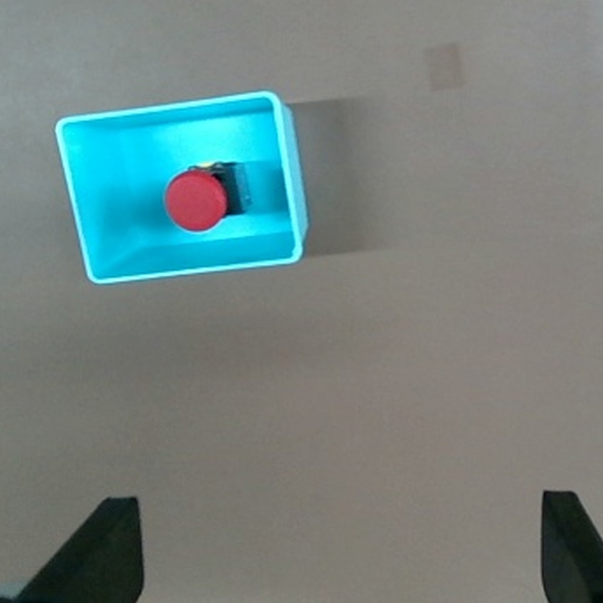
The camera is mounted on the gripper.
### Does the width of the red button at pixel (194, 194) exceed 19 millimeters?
yes

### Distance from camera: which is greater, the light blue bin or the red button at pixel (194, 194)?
light blue bin

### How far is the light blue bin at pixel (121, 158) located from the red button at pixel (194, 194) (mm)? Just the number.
107

